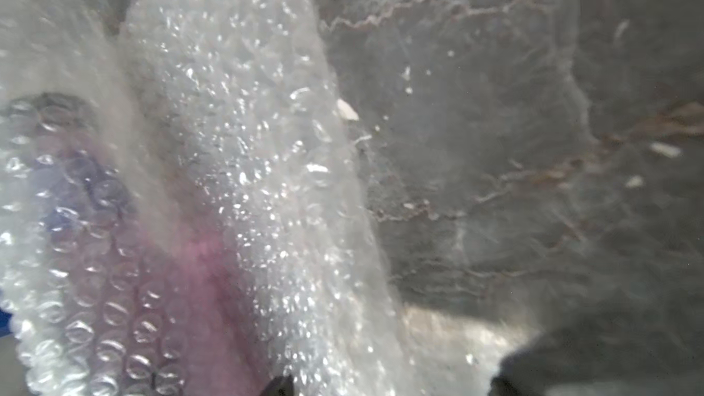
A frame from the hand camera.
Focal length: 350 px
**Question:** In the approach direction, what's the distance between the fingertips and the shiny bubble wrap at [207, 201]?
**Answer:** Roughly 0.071 m ahead of the tips.

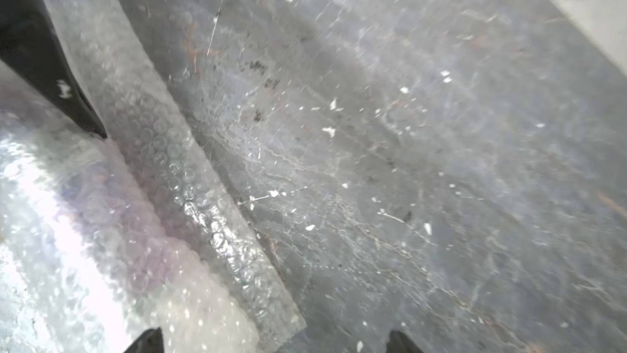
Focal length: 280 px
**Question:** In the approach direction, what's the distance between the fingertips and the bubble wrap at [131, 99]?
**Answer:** Roughly 0.158 m ahead of the tips.

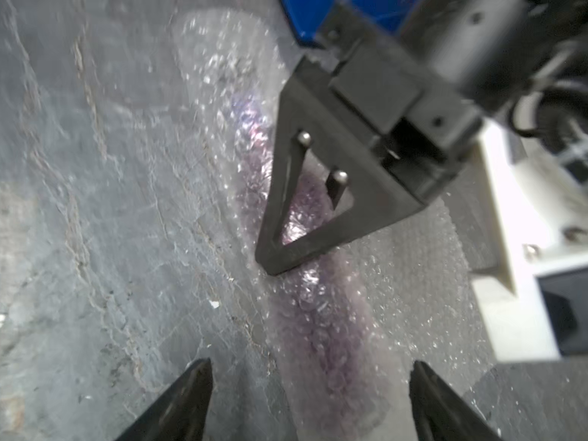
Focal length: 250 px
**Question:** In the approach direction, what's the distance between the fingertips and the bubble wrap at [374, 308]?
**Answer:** Roughly 0.099 m ahead of the tips.

